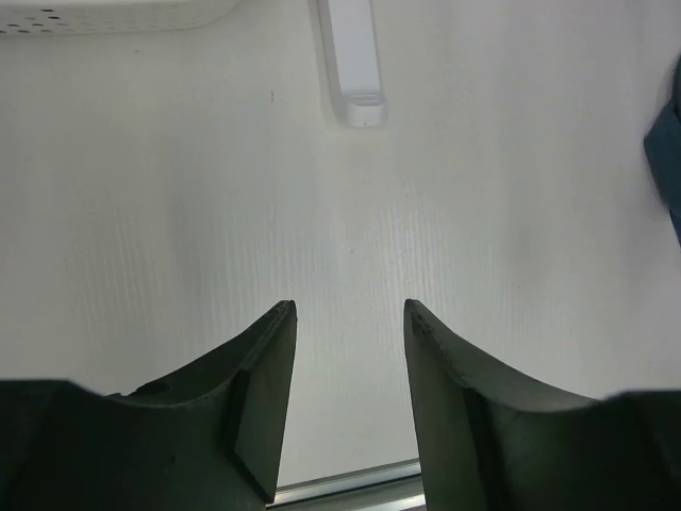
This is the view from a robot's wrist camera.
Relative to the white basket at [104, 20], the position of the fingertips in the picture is lower.
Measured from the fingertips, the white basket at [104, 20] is 8 in away.
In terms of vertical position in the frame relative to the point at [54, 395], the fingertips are further up.
